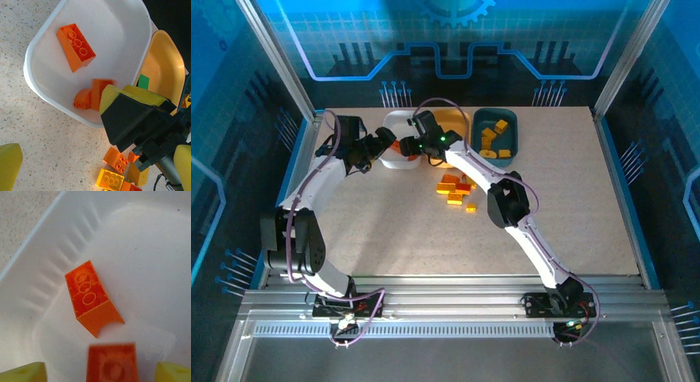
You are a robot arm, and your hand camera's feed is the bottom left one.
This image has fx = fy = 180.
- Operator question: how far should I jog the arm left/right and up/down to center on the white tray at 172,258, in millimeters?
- 72 mm right; 31 mm up
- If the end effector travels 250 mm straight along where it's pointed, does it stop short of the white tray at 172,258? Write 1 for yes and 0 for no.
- 0
